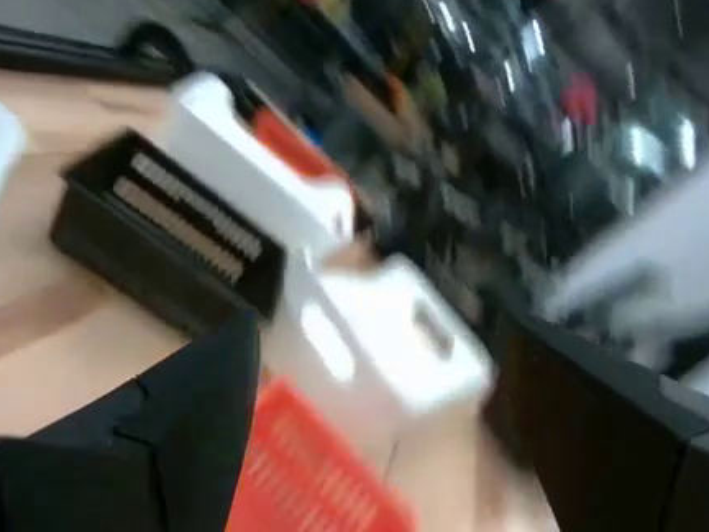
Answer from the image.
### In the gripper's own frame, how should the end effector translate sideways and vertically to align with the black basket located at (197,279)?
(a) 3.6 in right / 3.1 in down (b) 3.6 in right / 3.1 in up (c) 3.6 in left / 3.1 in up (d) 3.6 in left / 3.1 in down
d

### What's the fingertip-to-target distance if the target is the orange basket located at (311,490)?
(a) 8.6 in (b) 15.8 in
a

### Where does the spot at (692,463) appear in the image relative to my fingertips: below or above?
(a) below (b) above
a

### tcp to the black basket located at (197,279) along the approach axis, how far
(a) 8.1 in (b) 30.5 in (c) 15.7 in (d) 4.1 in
a

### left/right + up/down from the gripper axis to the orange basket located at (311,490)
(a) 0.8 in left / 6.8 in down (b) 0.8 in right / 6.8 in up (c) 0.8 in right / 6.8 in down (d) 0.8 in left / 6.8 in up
a

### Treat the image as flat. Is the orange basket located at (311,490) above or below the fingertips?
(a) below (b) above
a

